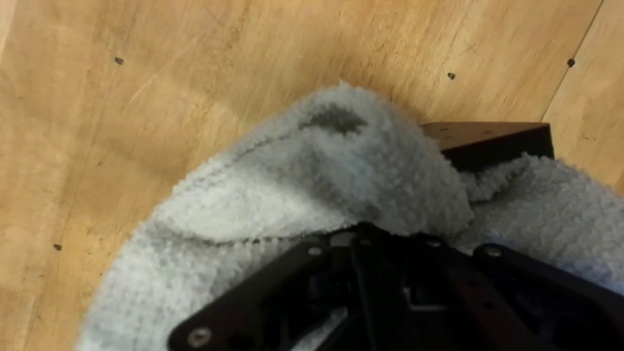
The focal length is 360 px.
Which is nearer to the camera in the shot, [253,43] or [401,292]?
[401,292]

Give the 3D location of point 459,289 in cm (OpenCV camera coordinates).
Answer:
(3.8, 2.9, 9.3)

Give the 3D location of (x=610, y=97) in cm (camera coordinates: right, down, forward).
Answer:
(22.3, -6.0, 26.9)

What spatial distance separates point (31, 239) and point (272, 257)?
25.9cm

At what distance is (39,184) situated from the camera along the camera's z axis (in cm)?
27.7

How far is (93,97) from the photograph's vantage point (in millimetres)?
266

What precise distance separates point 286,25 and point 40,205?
23.5cm

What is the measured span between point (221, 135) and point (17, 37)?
6.34 inches

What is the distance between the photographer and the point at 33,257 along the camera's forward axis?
28.6 cm

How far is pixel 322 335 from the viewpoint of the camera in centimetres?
11.8

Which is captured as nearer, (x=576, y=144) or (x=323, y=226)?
(x=323, y=226)

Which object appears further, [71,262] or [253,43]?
[71,262]

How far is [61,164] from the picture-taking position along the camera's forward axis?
0.899 ft

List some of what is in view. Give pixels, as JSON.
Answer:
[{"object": "cloth", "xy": [272, 194]}, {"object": "box", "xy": [497, 150]}]

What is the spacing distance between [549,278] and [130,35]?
28.7 cm

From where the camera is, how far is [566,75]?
266 mm

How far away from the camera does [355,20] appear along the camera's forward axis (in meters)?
0.259

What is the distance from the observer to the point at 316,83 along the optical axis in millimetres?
266
